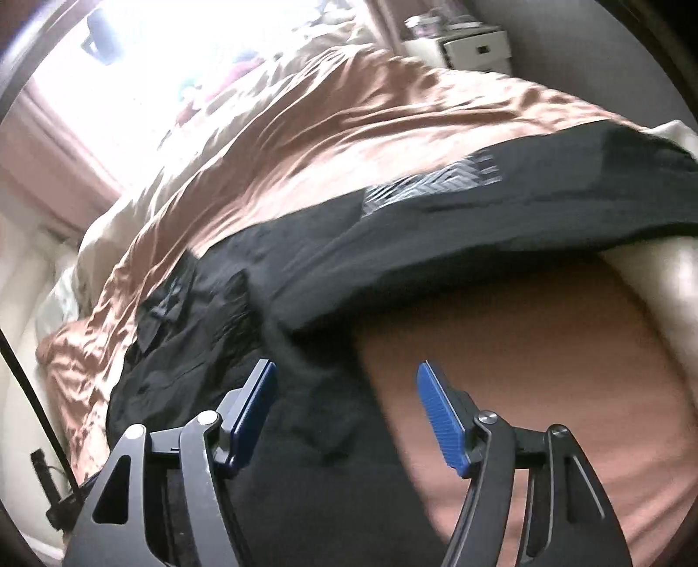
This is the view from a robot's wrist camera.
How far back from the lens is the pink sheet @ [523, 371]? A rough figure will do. Around 0.14m
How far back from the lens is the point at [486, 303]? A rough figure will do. Around 0.18m
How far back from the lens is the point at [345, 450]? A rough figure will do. Around 0.16m
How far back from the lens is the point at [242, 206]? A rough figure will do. Around 0.47m
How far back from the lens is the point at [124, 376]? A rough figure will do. Around 0.37m
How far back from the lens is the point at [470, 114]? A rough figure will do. Around 0.29m
